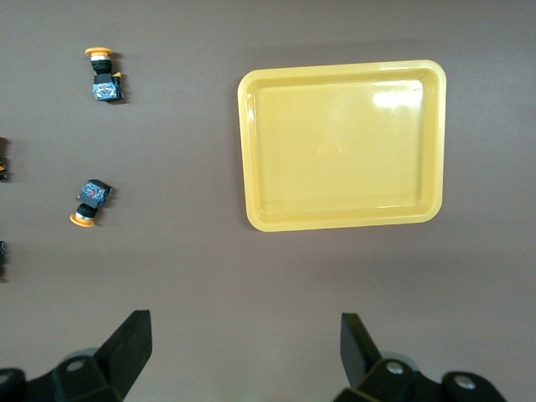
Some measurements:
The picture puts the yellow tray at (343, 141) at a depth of 55.3 centimeters.
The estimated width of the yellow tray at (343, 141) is 33.4 centimeters.
